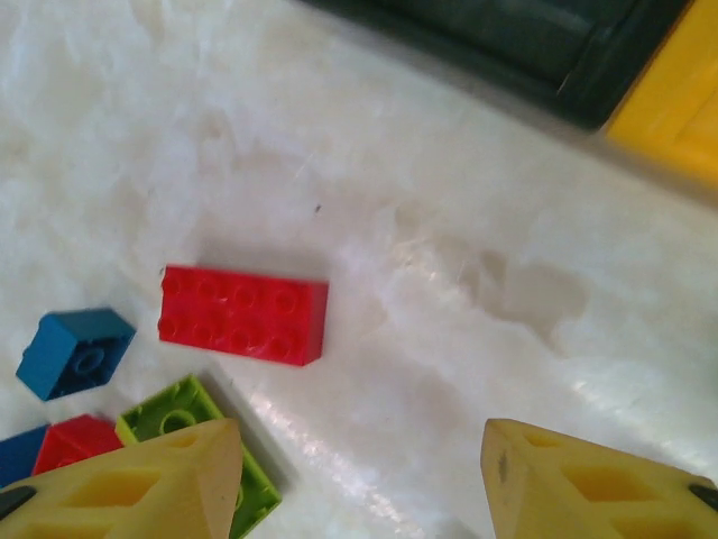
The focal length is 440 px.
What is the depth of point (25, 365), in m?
0.180
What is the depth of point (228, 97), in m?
0.191
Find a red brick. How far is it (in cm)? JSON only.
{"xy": [244, 314], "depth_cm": 16.7}
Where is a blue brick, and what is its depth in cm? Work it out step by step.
Location: (76, 352)
Edge pixels: (36, 332), (113, 374)
Apparent size = √((113 − 36)² + (374 − 332)²) = 88 px
Actual size ≈ 3.8 cm
Depth = focal length × actual size / apparent size = 440 × 3.8 / 88 = 19.0 cm
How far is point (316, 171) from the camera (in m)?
0.180
